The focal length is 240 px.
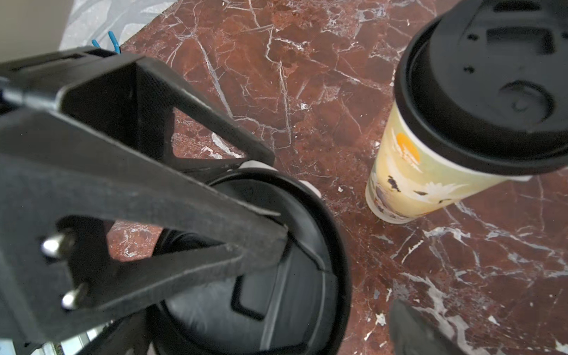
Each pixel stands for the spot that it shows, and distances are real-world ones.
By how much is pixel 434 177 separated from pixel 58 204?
0.167 meters

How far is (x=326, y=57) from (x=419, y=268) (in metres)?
0.290

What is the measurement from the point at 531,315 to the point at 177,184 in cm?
31.8

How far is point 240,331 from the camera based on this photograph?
0.085m

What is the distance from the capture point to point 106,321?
0.074 meters

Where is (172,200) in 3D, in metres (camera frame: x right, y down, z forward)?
(-0.030, 0.006, 0.062)

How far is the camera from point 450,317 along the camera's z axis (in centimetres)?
23.3

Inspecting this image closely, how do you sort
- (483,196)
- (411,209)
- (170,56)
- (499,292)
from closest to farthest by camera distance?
(411,209)
(499,292)
(483,196)
(170,56)

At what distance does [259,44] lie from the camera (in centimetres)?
39.3

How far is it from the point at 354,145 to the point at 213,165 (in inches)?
8.55

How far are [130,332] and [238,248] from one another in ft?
0.145

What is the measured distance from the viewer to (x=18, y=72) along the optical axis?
65mm

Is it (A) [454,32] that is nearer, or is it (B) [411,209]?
(A) [454,32]

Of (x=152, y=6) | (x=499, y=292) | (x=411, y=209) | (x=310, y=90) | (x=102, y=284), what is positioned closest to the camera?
(x=102, y=284)

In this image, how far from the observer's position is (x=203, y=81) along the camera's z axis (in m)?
0.380

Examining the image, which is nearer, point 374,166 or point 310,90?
point 374,166

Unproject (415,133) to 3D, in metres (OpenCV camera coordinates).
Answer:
(0.066, -0.021, 0.124)

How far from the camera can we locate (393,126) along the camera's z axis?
15.5 cm

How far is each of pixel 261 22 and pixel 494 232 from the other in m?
0.426

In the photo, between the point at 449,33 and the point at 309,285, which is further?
the point at 449,33

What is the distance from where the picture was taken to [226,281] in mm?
90

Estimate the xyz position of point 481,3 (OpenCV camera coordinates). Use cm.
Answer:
(9.1, -7.5, 11.6)

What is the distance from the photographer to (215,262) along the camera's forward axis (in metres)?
0.082
